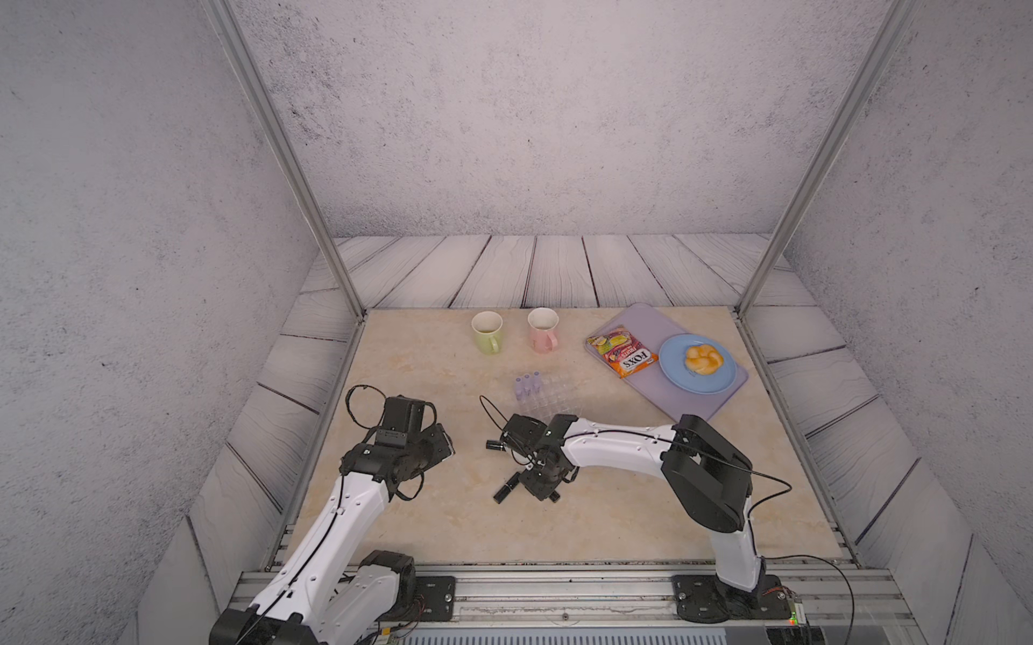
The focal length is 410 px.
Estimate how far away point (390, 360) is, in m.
1.12
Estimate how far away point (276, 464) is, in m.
0.88
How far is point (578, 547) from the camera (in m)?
0.81
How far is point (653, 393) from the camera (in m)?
1.04
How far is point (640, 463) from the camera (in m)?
0.54
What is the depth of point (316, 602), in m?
0.42
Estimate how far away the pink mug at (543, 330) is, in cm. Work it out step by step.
True size: about 12.8 cm
Edge pixels: (543, 306), (543, 354)
Size in the image = 354 - 306 = 48 px
Depth = focal length * true size / size in the image = 410 * 12.8 / 48 = 109.3 cm
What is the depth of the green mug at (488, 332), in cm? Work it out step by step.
True size: about 12.5 cm
Edge pixels: (488, 309), (488, 354)
Size in the image = 354 - 309 = 45 px
Depth = focal length * true size / size in the image = 410 * 12.5 / 45 = 113.9 cm
